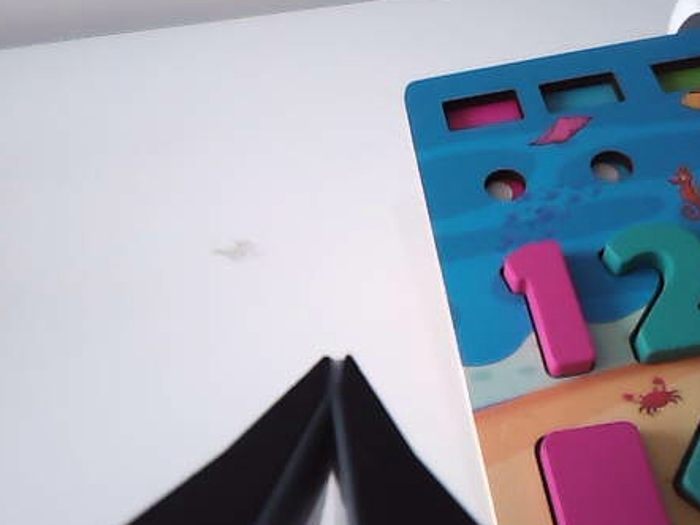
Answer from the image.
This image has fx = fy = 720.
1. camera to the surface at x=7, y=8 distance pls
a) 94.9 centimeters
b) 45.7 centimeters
b
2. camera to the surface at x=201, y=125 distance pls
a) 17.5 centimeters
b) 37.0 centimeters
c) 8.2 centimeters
b
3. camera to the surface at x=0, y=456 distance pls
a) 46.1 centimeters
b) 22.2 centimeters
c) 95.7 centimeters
b
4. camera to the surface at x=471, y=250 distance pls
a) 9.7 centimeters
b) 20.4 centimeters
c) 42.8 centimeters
b
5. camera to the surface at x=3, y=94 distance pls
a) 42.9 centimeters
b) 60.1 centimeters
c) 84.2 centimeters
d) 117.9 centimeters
a
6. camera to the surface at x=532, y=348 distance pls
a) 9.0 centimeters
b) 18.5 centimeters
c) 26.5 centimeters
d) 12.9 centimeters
b
